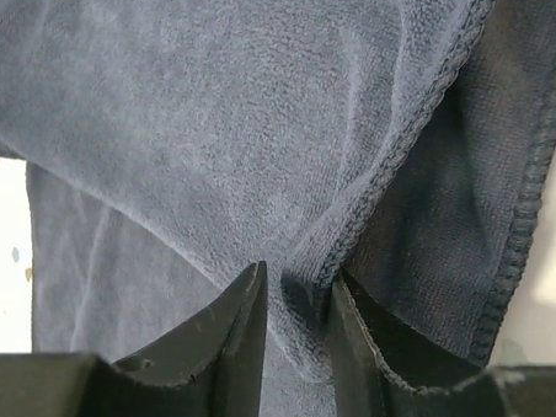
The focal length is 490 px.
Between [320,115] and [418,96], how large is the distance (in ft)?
0.135

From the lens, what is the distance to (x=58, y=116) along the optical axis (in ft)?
0.812

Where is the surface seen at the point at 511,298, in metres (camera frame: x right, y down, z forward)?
(0.061, 0.023, 0.123)

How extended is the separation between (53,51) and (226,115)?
0.123 meters

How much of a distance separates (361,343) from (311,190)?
8.0 centimetres

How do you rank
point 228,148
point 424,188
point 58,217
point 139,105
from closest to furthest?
point 424,188, point 228,148, point 139,105, point 58,217

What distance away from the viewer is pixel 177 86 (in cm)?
19.4

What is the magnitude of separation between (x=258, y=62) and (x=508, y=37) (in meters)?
0.081

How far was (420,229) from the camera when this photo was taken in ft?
0.439

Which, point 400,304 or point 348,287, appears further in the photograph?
point 400,304

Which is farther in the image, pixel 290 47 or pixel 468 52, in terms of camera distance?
pixel 290 47

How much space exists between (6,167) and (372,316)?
315mm

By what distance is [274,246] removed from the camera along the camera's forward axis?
0.558 ft

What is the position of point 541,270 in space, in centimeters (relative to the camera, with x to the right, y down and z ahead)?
(6.8, 1.6, 12.1)

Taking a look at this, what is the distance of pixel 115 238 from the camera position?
252 mm

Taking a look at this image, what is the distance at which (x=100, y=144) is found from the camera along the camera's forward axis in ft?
0.754

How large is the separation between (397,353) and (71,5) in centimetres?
22.7

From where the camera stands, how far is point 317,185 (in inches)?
6.14

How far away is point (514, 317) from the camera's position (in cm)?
12.7

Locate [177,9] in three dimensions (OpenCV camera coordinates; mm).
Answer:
(-38, -76, 187)

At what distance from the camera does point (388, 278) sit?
0.461 ft

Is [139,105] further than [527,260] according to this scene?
Yes

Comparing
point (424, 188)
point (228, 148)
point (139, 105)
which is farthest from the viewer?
point (139, 105)
